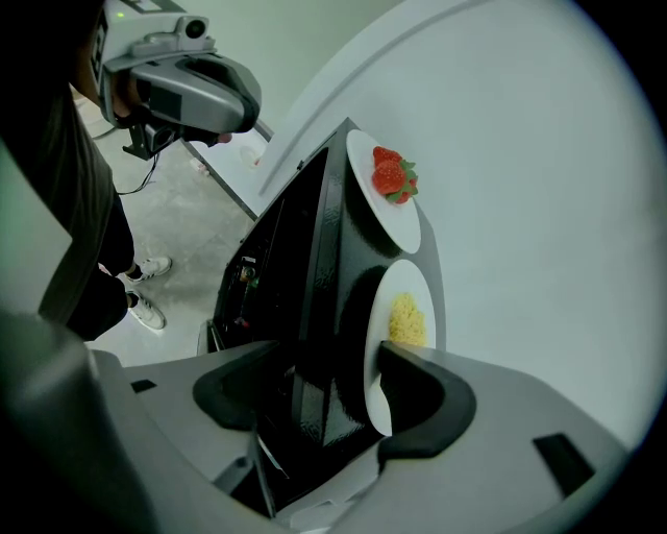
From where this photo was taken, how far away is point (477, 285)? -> Approximately 546mm.
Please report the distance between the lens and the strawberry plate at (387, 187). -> Approximately 134mm.
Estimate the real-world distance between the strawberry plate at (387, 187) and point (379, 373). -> Approximately 153mm.
